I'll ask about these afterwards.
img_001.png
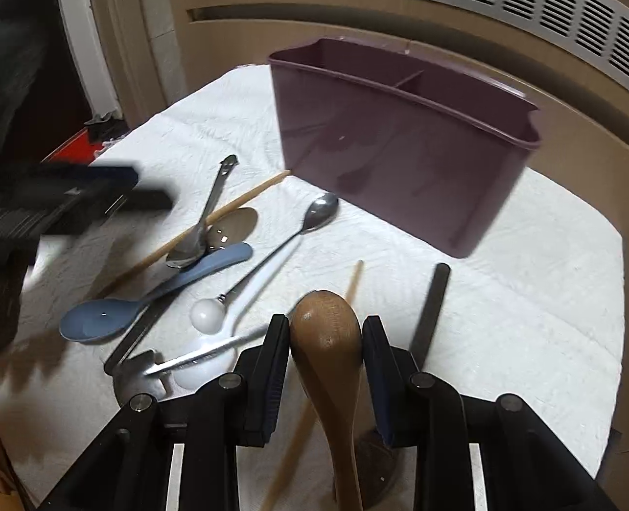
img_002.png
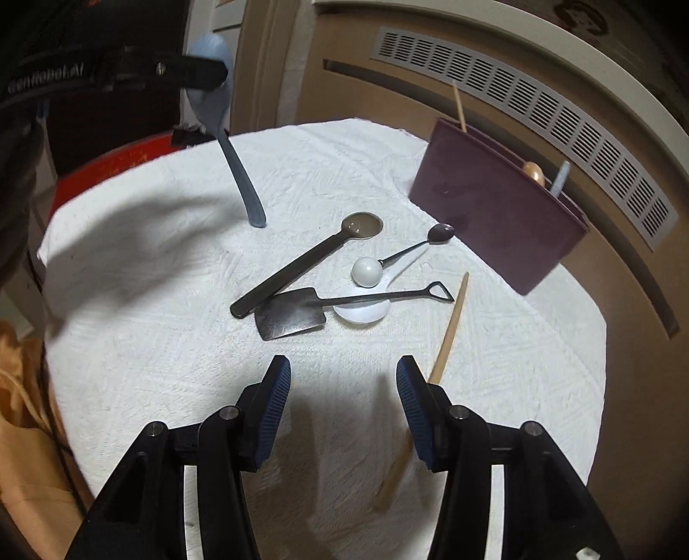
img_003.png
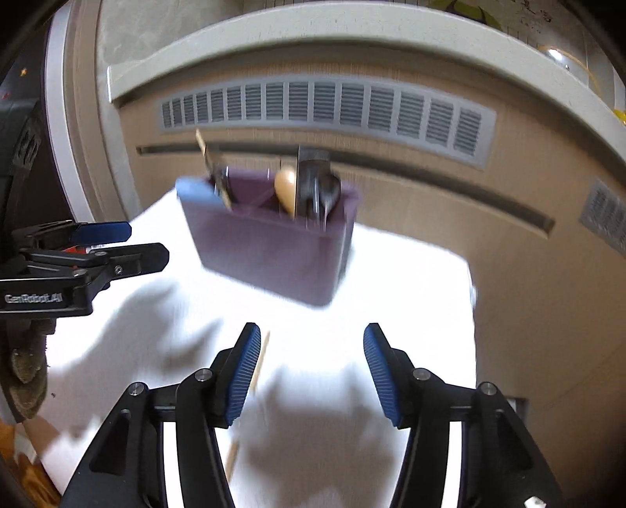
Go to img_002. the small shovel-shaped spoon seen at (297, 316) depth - 16.0 cm
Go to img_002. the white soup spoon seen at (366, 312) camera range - 18.0 cm
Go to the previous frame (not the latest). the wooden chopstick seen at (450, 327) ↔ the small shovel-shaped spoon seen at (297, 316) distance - 11.3 cm
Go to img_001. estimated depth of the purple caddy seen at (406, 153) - 16.7 cm
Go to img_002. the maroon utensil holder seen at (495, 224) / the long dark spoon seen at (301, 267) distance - 19.0 cm
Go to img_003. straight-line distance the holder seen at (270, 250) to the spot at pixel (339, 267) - 6.5 cm
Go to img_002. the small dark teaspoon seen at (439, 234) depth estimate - 25.1 cm
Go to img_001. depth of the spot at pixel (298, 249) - 21.2 cm
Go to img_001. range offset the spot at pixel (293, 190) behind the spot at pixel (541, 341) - 8.7 cm
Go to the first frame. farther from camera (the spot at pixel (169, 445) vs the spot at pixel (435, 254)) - the spot at pixel (435, 254)
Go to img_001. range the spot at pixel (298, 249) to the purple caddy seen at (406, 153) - 9.8 cm
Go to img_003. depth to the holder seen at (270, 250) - 21.8 cm
